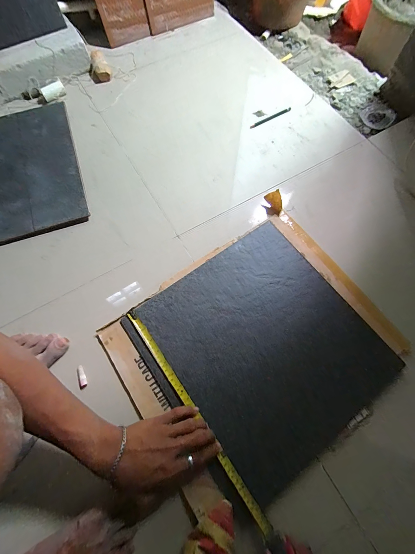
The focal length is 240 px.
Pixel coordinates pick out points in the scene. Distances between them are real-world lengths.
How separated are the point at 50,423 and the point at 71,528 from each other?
19.6 cm

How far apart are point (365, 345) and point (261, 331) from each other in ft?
0.665

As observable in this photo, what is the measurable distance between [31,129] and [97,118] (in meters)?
0.177

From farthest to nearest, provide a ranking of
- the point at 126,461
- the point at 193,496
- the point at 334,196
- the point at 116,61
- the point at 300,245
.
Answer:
1. the point at 116,61
2. the point at 334,196
3. the point at 300,245
4. the point at 193,496
5. the point at 126,461

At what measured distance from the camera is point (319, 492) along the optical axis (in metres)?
0.453

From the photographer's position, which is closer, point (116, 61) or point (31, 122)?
point (31, 122)

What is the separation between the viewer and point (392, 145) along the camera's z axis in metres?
0.681

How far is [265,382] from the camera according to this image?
1.491ft

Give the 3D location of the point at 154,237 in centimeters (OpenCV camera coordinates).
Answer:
(-12.6, -9.4, 58.6)

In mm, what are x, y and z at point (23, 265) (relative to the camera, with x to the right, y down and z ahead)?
(-425, -27, 564)

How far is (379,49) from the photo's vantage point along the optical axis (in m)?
0.812

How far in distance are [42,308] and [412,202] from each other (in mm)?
932

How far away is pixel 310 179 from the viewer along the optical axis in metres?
0.630

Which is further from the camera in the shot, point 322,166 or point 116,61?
point 116,61

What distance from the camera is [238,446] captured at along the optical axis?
42.5 cm

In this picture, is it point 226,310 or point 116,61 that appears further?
point 116,61

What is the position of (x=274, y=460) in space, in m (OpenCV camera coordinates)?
(0.113, 0.310, 0.414)

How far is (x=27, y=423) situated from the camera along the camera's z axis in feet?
0.983

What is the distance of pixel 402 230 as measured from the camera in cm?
62.8

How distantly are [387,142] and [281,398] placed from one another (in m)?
0.736

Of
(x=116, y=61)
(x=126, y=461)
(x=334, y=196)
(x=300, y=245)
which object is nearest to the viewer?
(x=126, y=461)

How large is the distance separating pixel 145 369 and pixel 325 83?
1038 mm

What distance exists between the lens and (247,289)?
1.699ft
